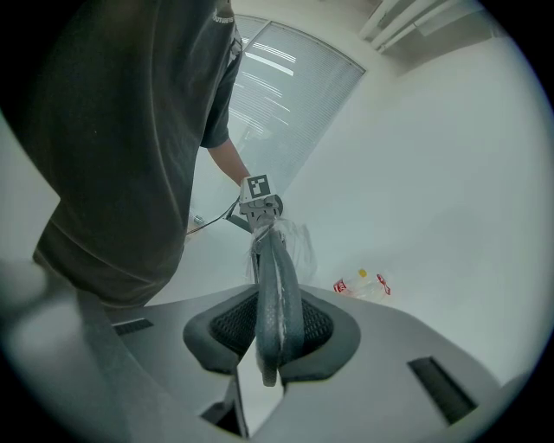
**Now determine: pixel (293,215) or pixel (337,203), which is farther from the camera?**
Pixel (293,215)

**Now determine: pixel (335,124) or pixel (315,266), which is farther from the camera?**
Pixel (335,124)

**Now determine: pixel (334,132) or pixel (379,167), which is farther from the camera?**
Pixel (334,132)

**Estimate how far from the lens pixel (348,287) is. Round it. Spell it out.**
Forty centimetres

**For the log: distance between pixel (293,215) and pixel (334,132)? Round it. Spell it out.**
Eighty-three centimetres

